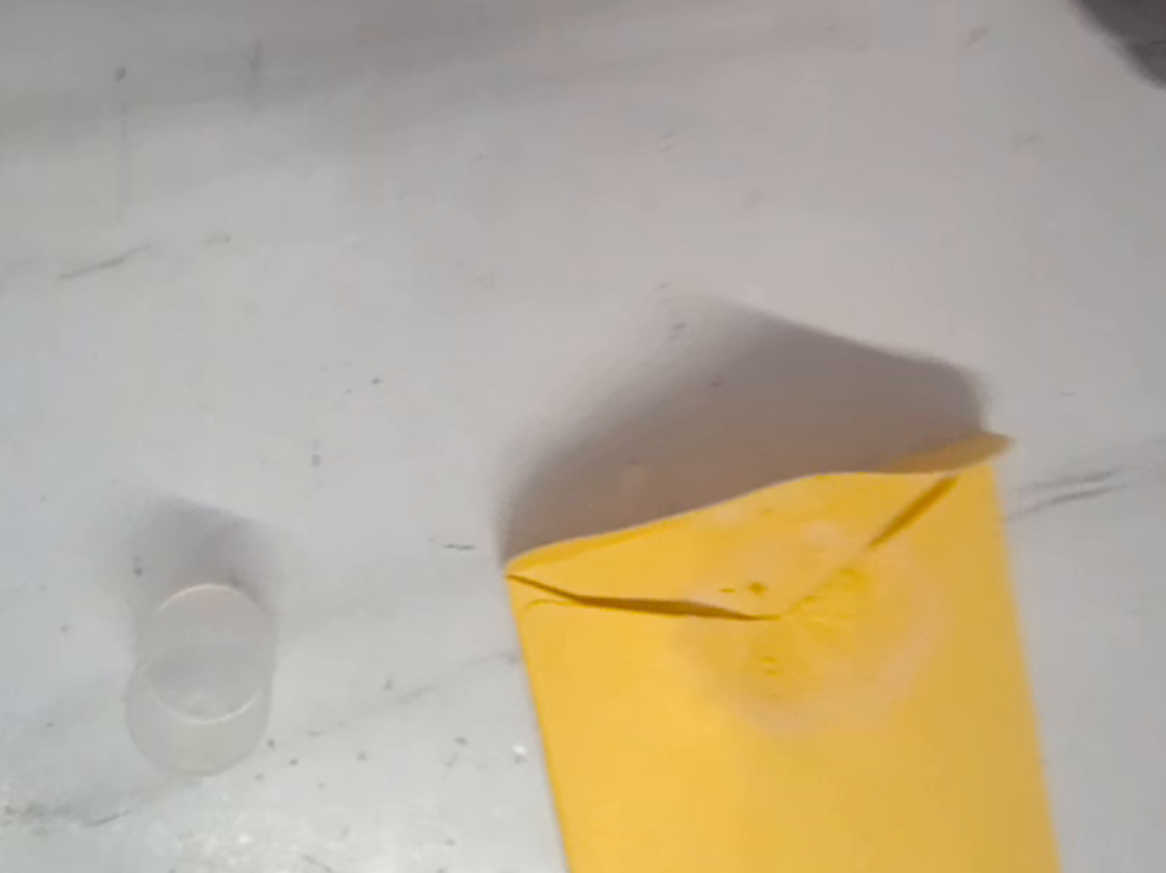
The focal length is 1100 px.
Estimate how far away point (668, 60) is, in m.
0.223
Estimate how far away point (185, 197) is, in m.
0.209
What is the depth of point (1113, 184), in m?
0.241
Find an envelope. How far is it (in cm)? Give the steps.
Location: (768, 649)
Edge pixels: (559, 817), (1034, 714)
Size in pixels = sqrt((1034 - 559)^2 + (817 - 714)^2) = 486 px
Physical size ≈ 11.0 cm
Depth = focal length * physical size / size in pixels = 1100 * 11.0 / 486 = 24.9 cm
